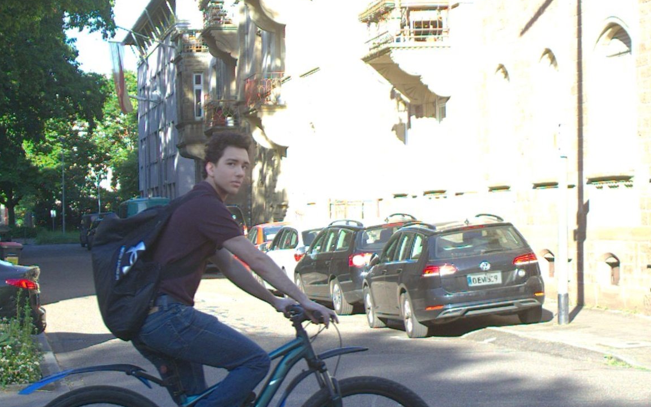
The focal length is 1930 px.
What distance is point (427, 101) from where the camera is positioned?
38680 mm

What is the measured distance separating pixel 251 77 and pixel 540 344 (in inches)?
1877

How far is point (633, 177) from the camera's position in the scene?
26.6m

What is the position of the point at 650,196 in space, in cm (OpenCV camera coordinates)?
(438, -9, 2619)

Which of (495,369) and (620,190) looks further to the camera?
(620,190)

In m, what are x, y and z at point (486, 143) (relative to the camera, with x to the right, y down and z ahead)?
(2.94, -1.09, 35.45)

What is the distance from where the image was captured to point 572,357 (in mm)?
20963

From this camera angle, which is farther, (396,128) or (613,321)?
(396,128)

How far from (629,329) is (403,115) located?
66.1 ft

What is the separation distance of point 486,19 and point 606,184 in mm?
8139

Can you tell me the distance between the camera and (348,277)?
102ft

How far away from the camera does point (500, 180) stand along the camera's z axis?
115 ft

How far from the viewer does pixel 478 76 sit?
3554 cm

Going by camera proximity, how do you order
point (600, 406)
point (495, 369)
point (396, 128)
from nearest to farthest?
point (600, 406)
point (495, 369)
point (396, 128)

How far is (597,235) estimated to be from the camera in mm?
28238

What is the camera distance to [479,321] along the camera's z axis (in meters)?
26.7

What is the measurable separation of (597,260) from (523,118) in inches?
257

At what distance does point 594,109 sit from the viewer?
93.5ft

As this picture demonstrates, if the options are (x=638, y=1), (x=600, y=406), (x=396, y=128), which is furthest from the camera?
(x=396, y=128)

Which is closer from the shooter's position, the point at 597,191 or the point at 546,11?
the point at 597,191

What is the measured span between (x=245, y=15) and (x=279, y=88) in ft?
20.9

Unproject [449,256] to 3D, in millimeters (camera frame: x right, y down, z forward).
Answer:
(1550, 668, 24236)

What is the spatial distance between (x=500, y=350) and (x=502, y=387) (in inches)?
222
